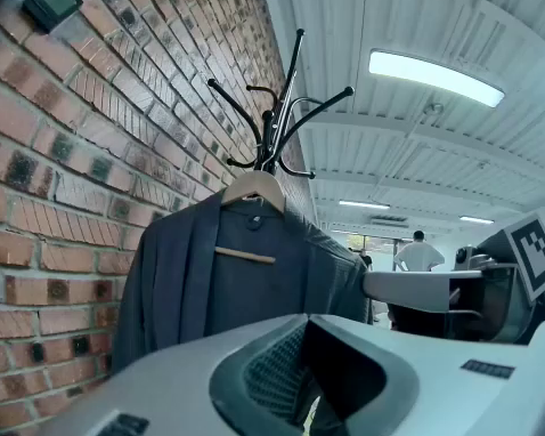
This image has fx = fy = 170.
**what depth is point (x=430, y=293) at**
Approximately 78 millimeters.

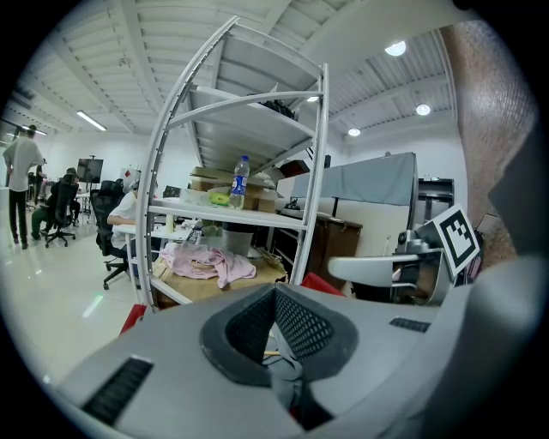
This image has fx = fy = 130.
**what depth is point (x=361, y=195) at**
Approximately 1370 millimeters.

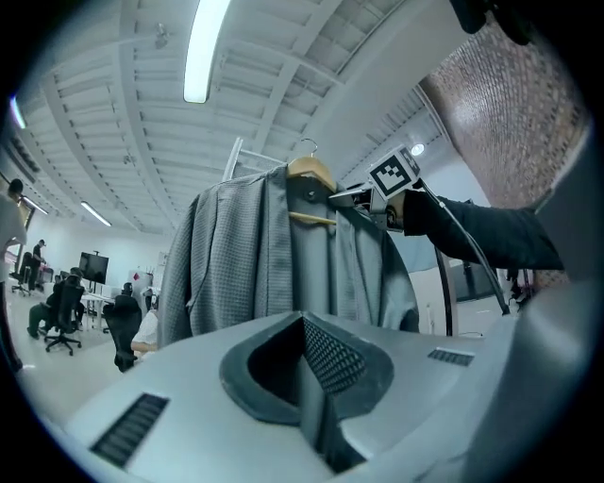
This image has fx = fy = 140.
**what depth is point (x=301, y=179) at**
Approximately 311 millimeters.

